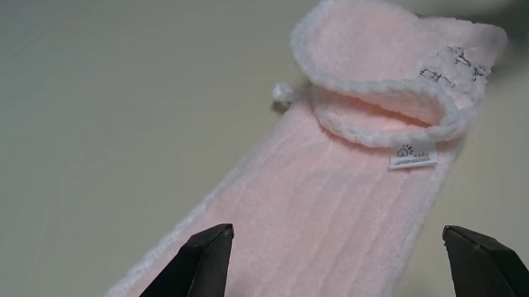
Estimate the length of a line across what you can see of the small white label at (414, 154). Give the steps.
Physical span ≈ 2.8 cm
Edge pixels: (391, 157), (436, 153)
Span in pixels = √((436 − 391)² + (157 − 153)²) = 45 px
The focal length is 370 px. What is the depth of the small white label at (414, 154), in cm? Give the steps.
Depth = focal length × physical span / span in pixels = 370 × 2.8 / 45 = 23.0 cm
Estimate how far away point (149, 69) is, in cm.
38.8
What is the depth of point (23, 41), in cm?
52.4
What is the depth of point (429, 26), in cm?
27.3
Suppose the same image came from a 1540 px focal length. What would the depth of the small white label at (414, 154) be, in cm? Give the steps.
Depth = focal length × physical span / span in pixels = 1540 × 2.8 / 45 = 95.8 cm
